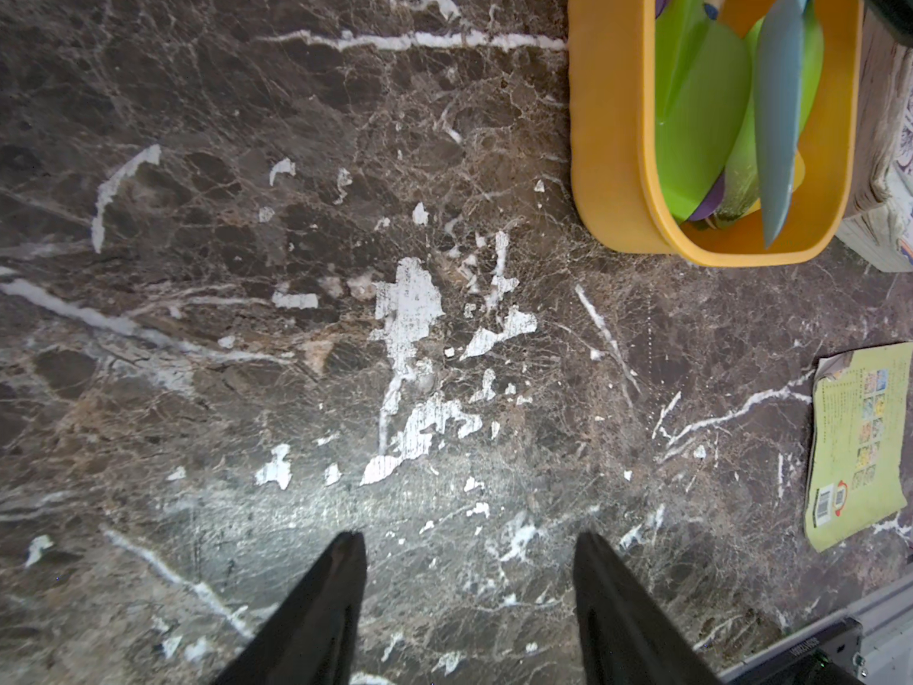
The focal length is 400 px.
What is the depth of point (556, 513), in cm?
24.2
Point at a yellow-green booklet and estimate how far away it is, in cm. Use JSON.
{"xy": [861, 443], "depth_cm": 39.6}
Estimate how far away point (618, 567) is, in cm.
7.9
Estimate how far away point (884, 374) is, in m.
0.405
